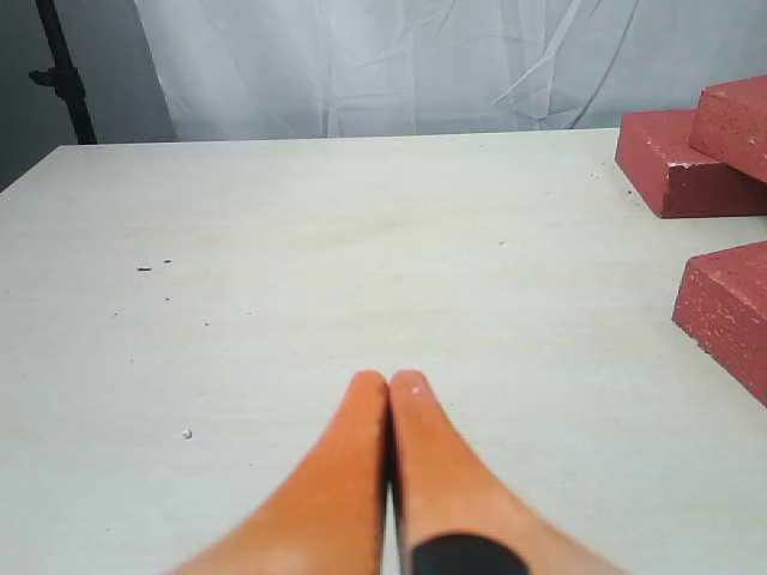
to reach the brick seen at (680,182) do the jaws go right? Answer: yes
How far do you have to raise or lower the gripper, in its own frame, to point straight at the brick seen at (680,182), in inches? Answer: down: 1.4
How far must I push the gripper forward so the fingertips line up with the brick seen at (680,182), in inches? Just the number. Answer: 14.3
